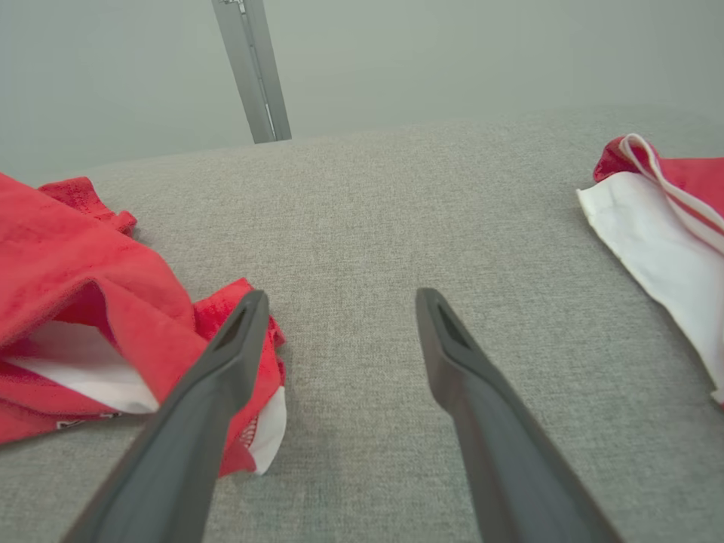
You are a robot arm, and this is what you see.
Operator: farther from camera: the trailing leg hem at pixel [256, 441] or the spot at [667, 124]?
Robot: the spot at [667, 124]
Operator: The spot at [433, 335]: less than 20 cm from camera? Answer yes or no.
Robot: yes
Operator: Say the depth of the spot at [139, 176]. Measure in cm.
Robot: The depth is 33.6 cm.
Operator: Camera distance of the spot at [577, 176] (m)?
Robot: That's 0.262 m.
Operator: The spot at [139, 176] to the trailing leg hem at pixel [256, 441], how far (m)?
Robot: I get 0.308 m.
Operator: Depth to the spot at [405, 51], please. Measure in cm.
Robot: Approximately 59.9 cm.
